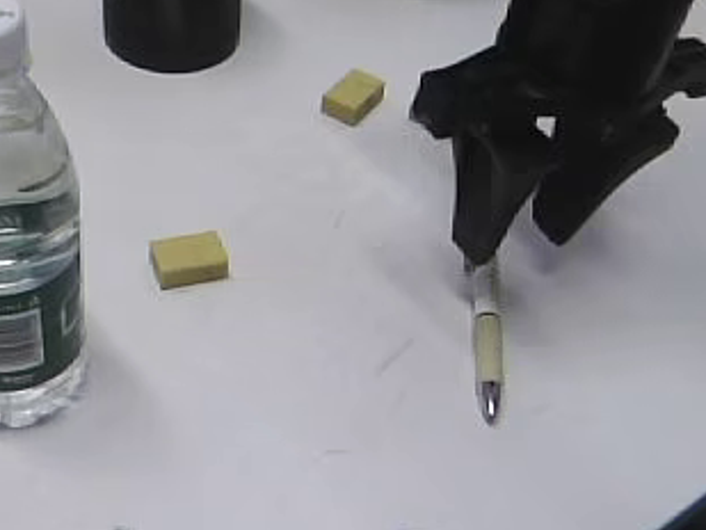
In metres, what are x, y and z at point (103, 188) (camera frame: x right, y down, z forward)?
(-0.121, -0.038, 0.540)

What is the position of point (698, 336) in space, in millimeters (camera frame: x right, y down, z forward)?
(151, 32, 517)

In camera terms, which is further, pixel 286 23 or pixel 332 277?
pixel 286 23

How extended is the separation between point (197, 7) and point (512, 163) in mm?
230

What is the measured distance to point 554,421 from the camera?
1.539 feet

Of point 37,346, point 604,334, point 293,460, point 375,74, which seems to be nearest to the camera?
point 37,346

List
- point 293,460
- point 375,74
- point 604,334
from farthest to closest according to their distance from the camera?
point 375,74 > point 604,334 > point 293,460

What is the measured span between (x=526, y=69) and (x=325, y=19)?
0.847ft

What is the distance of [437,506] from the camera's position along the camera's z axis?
0.430 m

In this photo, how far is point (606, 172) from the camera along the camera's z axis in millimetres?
473

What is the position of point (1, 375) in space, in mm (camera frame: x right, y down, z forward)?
(-129, 41, 402)

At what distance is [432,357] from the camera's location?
487mm

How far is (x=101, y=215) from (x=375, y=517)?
0.203 meters

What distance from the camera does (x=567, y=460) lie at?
455mm

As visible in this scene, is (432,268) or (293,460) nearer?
(293,460)

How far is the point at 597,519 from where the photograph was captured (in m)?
0.436

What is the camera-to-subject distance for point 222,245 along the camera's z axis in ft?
1.654

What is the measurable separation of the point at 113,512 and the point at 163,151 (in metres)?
0.220

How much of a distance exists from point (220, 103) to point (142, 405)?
0.214 meters

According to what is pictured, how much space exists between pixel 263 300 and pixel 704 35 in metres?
0.362

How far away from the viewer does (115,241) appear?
1.686ft

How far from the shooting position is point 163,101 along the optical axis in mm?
599

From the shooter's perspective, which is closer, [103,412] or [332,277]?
[103,412]
